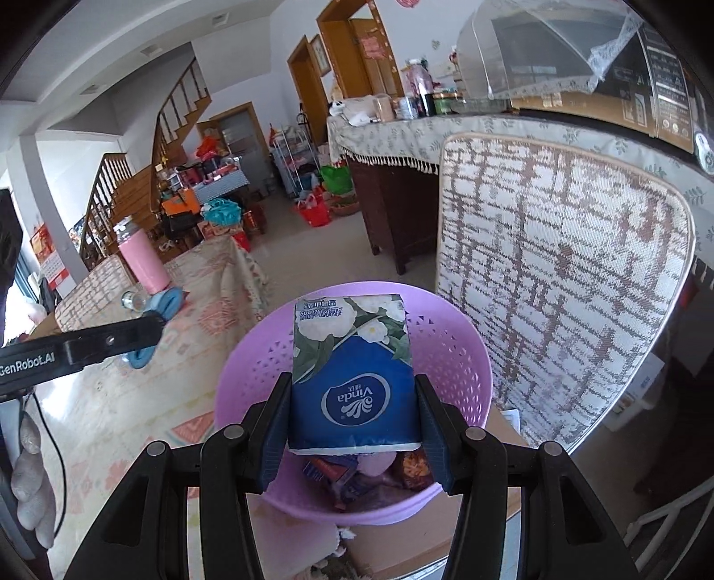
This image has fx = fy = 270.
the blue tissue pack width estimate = 5 cm
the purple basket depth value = 25 cm
